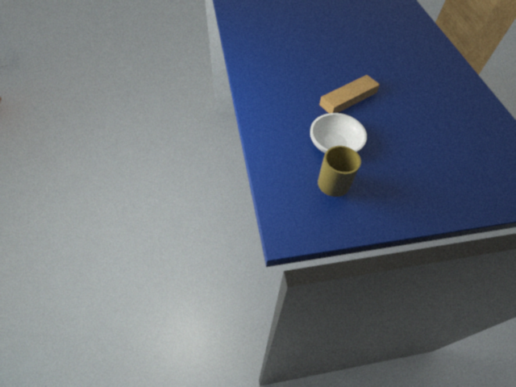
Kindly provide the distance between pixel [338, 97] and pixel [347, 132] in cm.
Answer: 10.1 cm.
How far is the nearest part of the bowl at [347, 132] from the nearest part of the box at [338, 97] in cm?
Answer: 2.6 cm.
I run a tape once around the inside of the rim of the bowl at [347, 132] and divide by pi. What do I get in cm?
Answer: 11.7 cm.
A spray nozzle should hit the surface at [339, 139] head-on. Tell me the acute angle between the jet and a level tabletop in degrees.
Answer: 89 degrees.
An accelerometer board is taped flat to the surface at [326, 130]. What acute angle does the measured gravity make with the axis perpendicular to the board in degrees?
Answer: 27 degrees.
